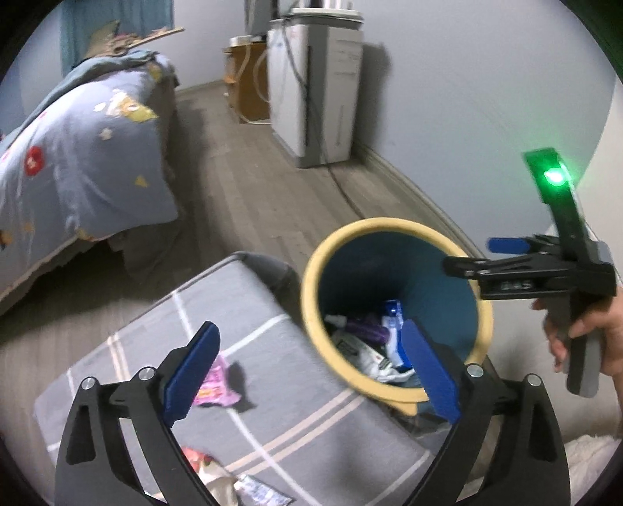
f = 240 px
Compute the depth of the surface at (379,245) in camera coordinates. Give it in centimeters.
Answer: Somewhere near 36.4 centimeters.
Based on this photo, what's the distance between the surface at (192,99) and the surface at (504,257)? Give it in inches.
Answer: About 105.3 inches.
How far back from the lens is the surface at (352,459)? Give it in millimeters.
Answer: Roughly 181 millimeters.
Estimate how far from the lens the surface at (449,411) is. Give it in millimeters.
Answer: The depth is 58 millimeters.
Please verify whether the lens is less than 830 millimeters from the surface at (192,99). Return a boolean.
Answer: false
